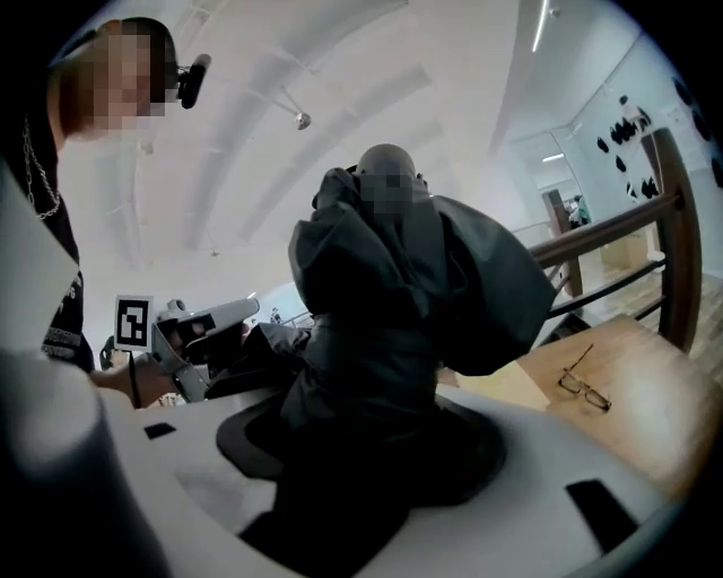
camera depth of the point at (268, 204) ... 2.99 m.
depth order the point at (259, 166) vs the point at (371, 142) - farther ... The point at (371, 142).
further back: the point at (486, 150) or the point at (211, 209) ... The point at (211, 209).
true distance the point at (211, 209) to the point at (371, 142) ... 3.09 m.
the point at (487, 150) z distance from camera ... 1.79 m.
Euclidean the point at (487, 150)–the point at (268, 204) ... 4.00 m.
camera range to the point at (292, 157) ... 2.23 m.
